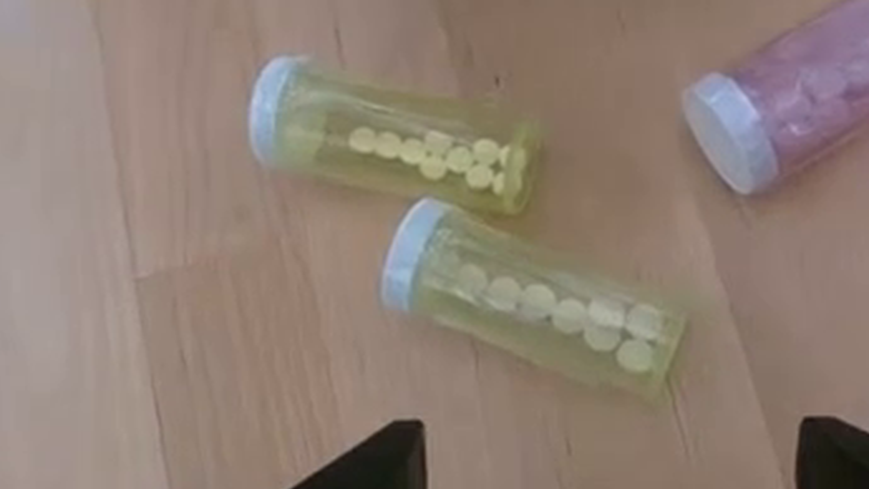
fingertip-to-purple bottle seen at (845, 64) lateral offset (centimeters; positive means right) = 4.7
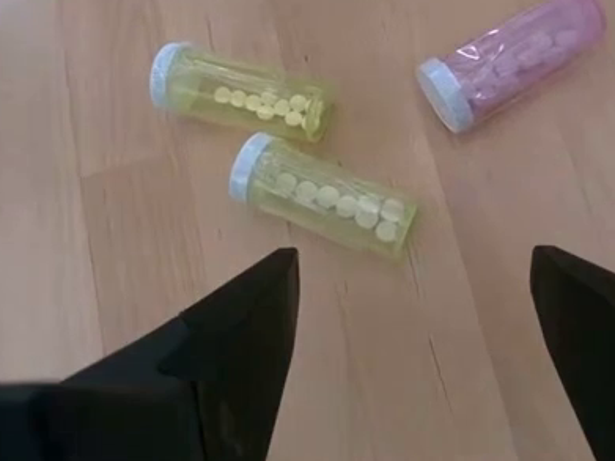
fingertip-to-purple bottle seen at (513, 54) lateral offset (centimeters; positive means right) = 3.3
